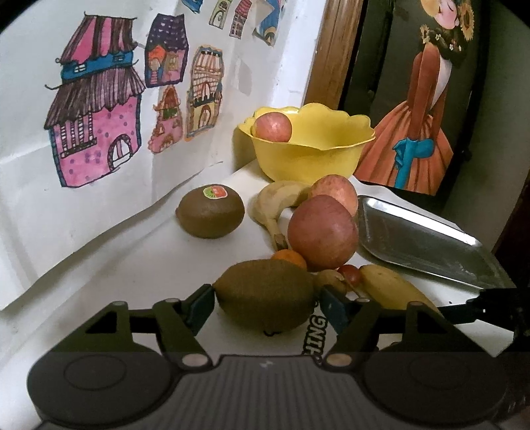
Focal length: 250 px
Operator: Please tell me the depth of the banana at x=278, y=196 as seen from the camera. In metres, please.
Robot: Looks like 0.29 metres.
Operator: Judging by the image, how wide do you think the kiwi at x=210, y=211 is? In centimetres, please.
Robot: My estimate is 6 centimetres.
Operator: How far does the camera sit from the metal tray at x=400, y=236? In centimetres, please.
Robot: Somewhere near 33 centimetres.
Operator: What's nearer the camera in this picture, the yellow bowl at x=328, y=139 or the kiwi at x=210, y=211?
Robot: That's the kiwi.
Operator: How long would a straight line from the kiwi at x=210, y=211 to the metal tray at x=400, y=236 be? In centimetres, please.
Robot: 28 centimetres
